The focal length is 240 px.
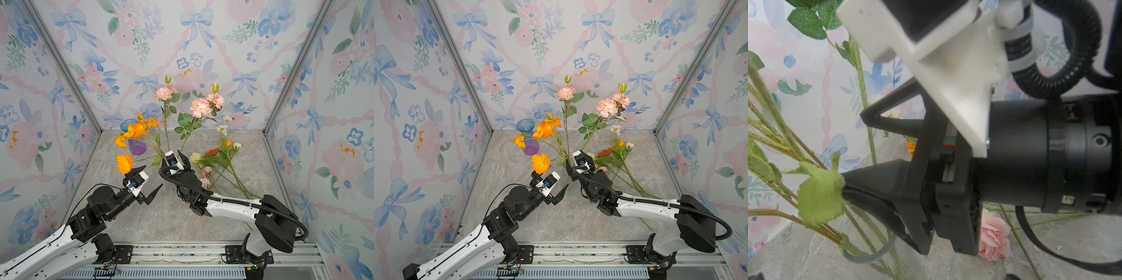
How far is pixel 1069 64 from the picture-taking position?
125 mm

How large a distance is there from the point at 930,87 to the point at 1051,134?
0.061 meters

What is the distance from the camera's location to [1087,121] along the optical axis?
0.419 ft

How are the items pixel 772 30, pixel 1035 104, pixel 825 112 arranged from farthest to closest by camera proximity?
pixel 825 112 → pixel 772 30 → pixel 1035 104

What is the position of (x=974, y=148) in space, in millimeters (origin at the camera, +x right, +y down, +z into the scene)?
(17, 4, 123)

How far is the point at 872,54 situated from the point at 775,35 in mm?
579

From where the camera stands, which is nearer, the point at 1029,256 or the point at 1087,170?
the point at 1087,170

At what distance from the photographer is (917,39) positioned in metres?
0.093

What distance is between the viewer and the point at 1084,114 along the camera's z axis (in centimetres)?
12.9

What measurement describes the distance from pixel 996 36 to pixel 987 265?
38.2 centimetres

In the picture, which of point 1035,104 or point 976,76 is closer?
point 976,76

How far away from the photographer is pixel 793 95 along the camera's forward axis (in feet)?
1.851

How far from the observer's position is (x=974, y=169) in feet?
0.437

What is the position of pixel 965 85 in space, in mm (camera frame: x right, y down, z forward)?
(12, -22, 114)

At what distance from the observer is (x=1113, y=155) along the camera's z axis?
124 millimetres

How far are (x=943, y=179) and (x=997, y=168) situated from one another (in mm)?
29

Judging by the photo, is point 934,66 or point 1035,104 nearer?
point 934,66

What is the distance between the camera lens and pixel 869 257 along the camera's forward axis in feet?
0.734

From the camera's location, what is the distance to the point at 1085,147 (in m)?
0.125

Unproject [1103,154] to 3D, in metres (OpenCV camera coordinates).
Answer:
(0.070, 0.006, 0.124)

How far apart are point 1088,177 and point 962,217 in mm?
57

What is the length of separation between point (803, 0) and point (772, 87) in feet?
1.363

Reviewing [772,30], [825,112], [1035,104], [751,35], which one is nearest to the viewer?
[1035,104]
